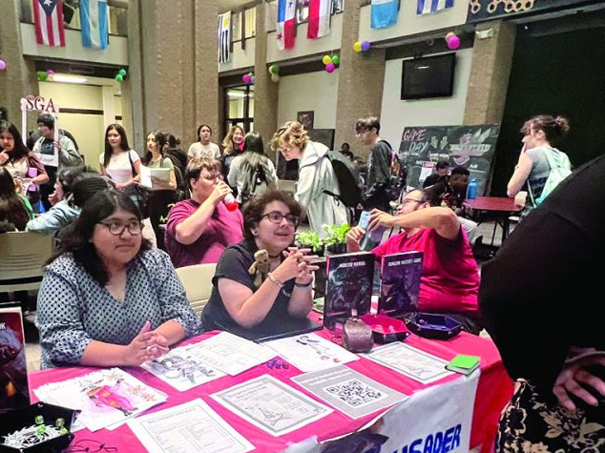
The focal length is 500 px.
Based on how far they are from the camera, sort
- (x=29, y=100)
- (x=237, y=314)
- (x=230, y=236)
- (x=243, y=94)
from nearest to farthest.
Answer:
(x=237, y=314) → (x=230, y=236) → (x=29, y=100) → (x=243, y=94)

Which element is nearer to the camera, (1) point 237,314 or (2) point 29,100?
(1) point 237,314

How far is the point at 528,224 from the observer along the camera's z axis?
86 centimetres

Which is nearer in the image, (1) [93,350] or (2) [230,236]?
(1) [93,350]

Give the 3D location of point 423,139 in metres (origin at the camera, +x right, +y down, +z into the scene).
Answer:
(1.92, -1.33, 8.66)

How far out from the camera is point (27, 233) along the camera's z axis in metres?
3.72

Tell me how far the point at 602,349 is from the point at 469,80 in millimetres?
7791

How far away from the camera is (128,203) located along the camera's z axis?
1.78 m

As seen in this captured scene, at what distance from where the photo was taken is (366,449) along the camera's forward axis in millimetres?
1303

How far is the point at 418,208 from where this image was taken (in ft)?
7.80

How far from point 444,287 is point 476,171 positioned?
19.1 ft

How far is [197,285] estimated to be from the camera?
2.56 metres

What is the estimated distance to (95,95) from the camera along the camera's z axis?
1547cm

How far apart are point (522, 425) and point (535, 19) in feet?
24.8

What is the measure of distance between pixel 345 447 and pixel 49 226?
323cm

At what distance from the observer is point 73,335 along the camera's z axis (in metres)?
1.57

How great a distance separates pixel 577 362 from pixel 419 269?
1.26 metres

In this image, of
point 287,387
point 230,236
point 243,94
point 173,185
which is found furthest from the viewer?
point 243,94

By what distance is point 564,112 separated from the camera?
24.2 ft

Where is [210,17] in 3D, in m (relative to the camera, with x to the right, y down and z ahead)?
(-1.42, -3.04, 7.88)

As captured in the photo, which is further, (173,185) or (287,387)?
(173,185)

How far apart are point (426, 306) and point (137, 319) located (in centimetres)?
134

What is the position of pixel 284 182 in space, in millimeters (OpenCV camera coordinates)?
(-332, -666, 8507)
